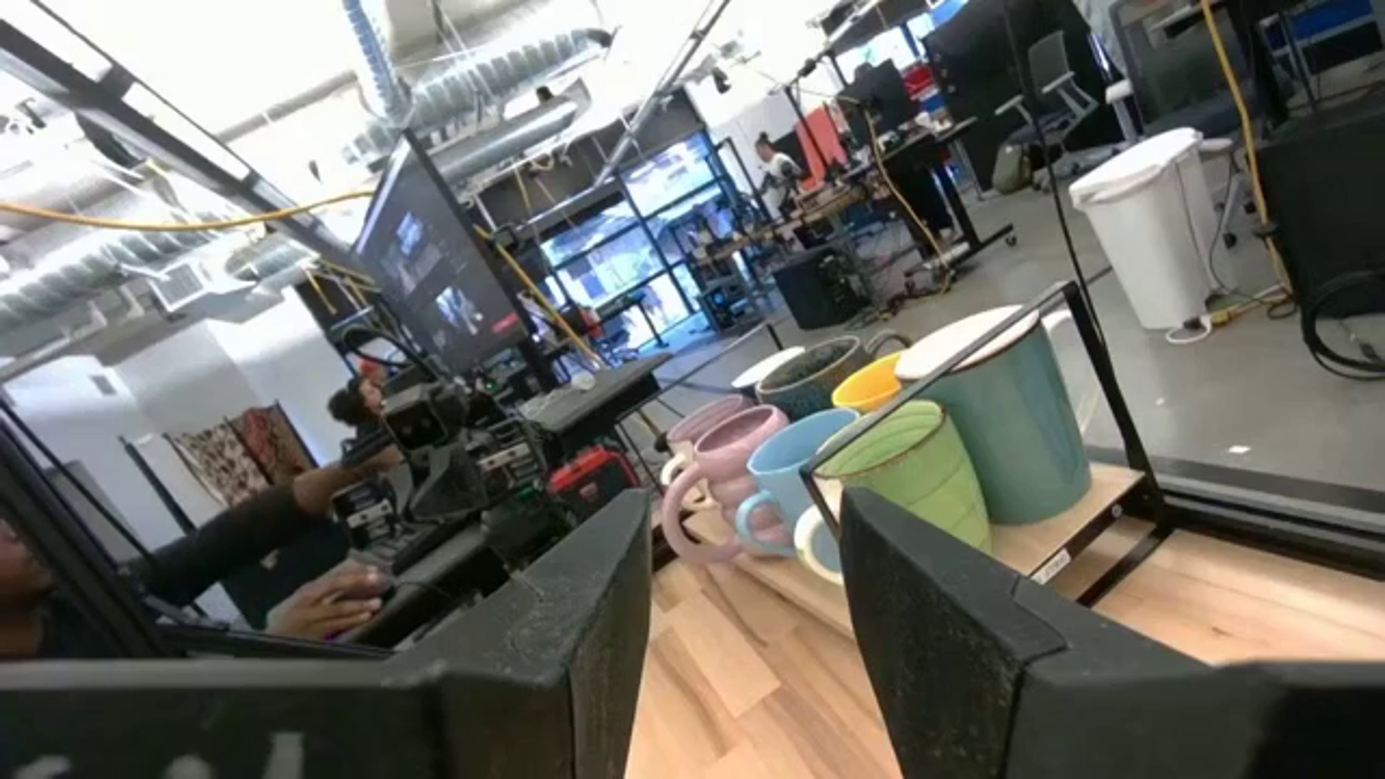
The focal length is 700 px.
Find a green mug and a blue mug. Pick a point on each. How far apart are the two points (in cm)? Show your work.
Green mug: at (905, 461), depth ≈ 38.4 cm
Blue mug: at (782, 498), depth ≈ 48.7 cm
Offset across the image ≈ 6.4 cm
Depth offset = 48.7 − 38.4 = 10.3 cm
Straight-line distance = √(offset across the image² + depth offset²) = √(6.4² + 10.3²) = 12.1 cm
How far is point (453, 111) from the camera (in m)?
4.491
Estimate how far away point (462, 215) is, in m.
1.086
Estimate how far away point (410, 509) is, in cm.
54.5
